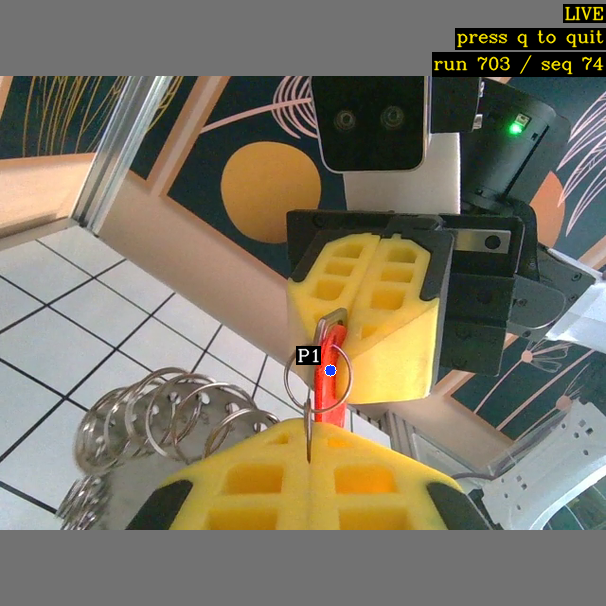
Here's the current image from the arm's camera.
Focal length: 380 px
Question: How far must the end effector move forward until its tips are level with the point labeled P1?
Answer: 13 millimeters

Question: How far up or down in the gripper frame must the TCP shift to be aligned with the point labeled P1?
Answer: 12 millimeters up

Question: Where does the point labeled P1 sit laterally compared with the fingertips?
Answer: 6 millimeters to the right

